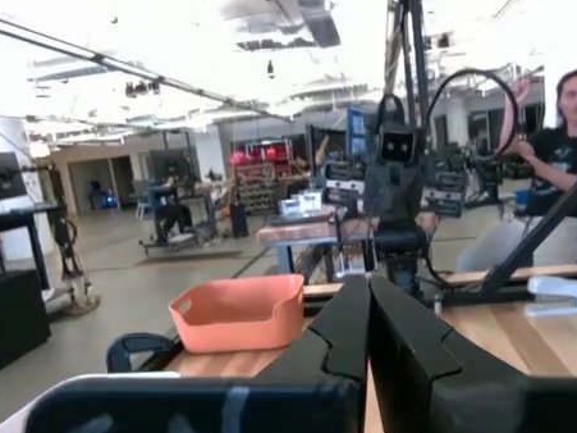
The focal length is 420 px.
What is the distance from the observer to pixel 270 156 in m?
5.130

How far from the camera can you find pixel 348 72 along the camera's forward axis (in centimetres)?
482.4

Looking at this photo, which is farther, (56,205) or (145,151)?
(145,151)

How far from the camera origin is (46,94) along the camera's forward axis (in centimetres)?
498.1

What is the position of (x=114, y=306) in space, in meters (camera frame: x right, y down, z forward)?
(-1.515, 0.797, 3.810)

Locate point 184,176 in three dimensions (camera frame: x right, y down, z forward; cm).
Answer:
(-124.1, -48.8, 523.6)

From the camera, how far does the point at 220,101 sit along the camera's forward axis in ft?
16.652

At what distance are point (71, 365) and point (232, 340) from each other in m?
2.587

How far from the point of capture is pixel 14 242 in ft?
13.446

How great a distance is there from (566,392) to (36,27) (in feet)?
15.989

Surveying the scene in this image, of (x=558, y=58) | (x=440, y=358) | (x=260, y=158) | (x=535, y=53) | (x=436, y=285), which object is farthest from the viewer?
(x=260, y=158)

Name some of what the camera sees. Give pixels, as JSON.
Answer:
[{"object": "person", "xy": [569, 132]}]

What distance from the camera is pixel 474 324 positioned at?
0.602 metres

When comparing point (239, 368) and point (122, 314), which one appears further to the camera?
point (122, 314)

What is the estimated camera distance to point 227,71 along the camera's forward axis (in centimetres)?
494.8

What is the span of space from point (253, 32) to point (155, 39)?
1.073 metres

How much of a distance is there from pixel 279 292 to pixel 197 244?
16.161 ft

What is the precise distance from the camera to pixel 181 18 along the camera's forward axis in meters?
4.276
